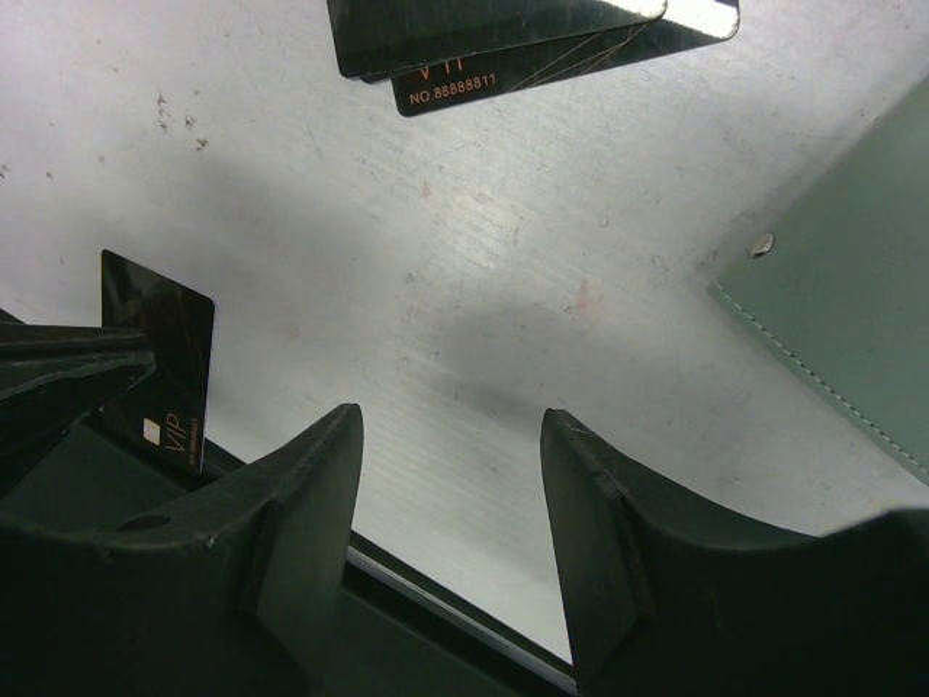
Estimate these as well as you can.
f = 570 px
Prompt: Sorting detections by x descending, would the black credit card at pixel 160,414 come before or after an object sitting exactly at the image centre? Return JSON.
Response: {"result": "after"}

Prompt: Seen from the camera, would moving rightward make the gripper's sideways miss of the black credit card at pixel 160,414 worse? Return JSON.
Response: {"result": "yes"}

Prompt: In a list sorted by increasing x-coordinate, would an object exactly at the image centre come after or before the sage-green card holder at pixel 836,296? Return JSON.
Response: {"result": "before"}

